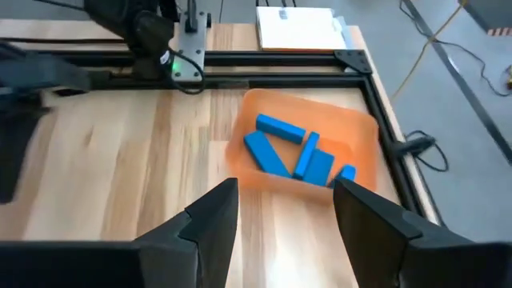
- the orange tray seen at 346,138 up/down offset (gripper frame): Down: 8 cm
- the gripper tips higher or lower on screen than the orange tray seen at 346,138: Lower
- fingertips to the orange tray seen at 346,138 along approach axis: 29 cm
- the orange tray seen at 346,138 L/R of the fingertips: Right
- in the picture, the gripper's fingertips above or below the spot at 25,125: Below
